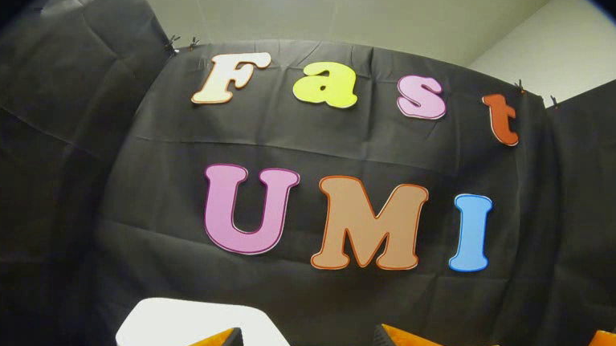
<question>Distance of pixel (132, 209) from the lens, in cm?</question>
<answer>71.8cm</answer>
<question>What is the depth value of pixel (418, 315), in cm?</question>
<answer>61.6cm</answer>
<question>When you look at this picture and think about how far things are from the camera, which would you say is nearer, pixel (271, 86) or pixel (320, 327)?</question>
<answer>Pixel (320, 327)</answer>
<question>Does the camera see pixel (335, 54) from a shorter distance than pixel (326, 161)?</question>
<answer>No</answer>
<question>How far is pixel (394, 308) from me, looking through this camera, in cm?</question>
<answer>63.0cm</answer>
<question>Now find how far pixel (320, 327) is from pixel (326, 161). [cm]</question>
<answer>57.1cm</answer>
